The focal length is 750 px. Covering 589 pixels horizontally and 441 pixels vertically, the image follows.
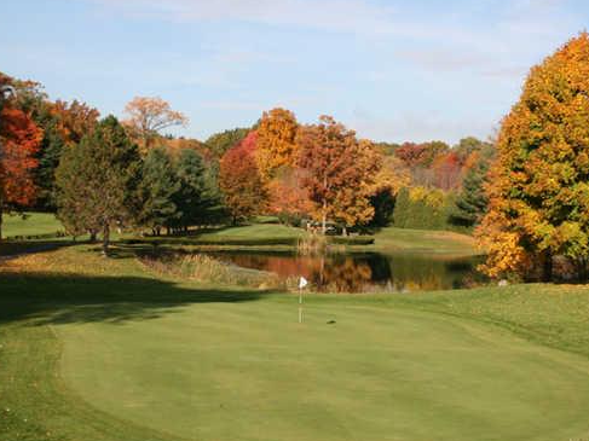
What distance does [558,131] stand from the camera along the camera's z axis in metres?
31.3

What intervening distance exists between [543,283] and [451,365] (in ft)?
68.1

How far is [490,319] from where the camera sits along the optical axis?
23494 millimetres

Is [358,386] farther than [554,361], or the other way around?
[554,361]

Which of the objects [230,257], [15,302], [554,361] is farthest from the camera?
[230,257]

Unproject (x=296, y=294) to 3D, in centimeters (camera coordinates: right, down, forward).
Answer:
(10, 313, 3155)

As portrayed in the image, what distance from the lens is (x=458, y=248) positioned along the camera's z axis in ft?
261

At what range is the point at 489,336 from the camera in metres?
19.8

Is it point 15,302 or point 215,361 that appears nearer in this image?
point 215,361

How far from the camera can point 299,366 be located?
46.7 feet

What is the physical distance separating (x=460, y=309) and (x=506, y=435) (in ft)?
51.7

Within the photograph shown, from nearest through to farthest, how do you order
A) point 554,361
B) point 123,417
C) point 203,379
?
1. point 123,417
2. point 203,379
3. point 554,361

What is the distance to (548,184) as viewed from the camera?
100 ft

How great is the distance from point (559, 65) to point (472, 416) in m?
26.9

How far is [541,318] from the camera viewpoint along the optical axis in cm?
2327

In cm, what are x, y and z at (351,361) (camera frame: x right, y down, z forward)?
(114, 283, 1489)

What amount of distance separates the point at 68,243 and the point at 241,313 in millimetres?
41196

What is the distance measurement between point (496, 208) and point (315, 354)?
24.2 meters

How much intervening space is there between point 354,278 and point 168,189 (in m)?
33.4

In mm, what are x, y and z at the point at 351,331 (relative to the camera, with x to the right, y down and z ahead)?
(1436, 2813, 18799)

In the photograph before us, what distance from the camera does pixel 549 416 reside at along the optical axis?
1170 centimetres

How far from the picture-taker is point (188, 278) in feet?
130

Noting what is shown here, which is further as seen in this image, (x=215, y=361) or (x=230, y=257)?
(x=230, y=257)
